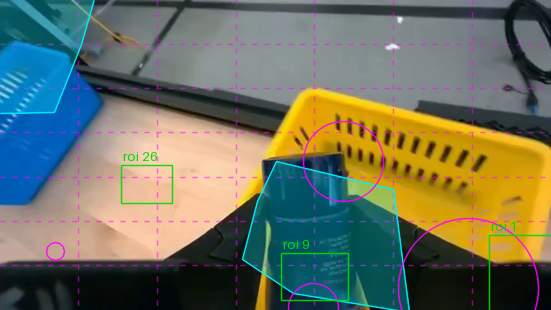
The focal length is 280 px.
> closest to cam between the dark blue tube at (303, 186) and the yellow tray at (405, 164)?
the dark blue tube
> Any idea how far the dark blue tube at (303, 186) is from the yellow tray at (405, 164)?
9.4 centimeters
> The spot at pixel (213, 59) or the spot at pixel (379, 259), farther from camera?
the spot at pixel (213, 59)
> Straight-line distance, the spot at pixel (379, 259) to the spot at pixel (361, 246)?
1.1 centimeters
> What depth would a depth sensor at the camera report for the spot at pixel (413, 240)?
6.8 centimeters
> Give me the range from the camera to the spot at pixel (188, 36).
178.8 centimeters
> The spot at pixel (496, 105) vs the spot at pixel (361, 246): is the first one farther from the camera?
yes
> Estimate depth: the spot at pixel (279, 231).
8.9 centimeters
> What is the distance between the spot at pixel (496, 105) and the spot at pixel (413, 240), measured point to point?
122.0 centimeters
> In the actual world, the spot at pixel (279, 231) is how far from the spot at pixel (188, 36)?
196.6 centimeters
